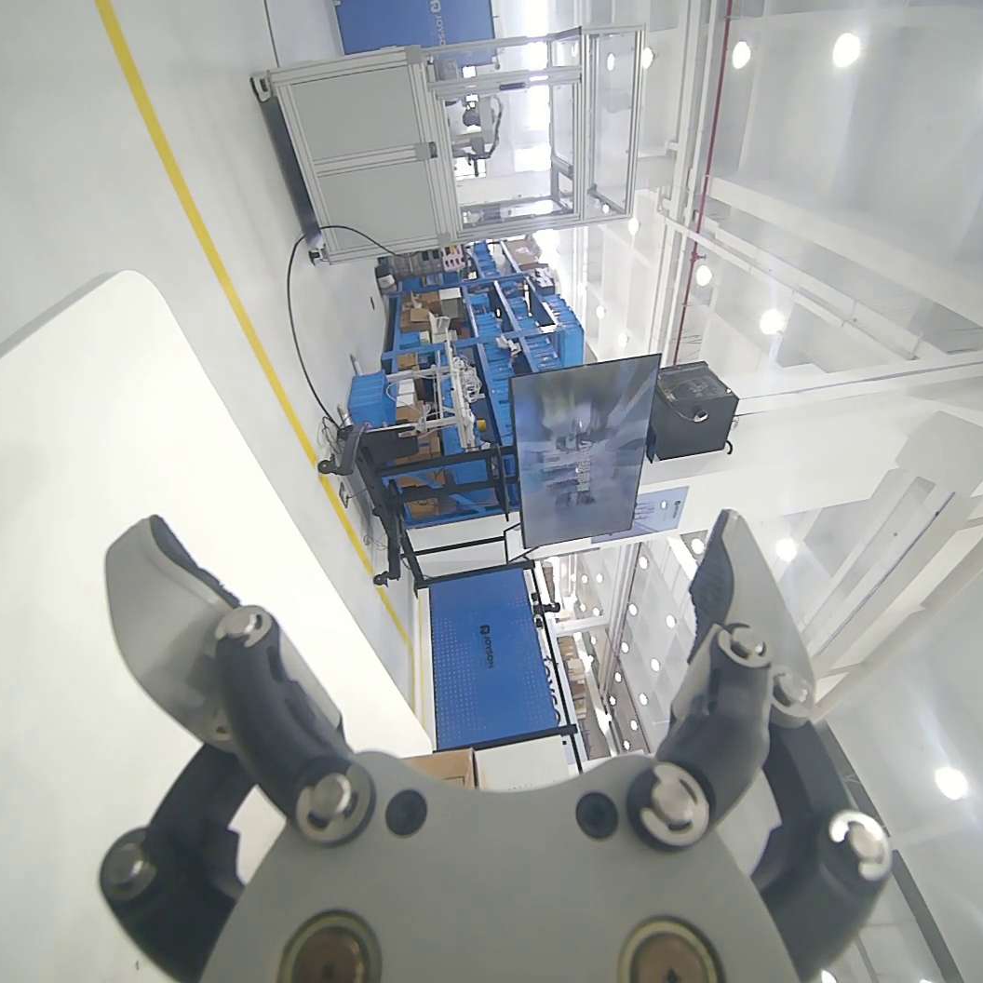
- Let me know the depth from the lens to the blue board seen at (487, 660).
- From where the picture was taken, the blue board seen at (487, 660) is about 12 feet away.
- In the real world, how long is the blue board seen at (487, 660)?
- Based on the photo, the length of the blue board seen at (487, 660) is estimated at 5 feet.
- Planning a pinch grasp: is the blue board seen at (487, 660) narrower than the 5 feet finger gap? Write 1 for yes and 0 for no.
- 1
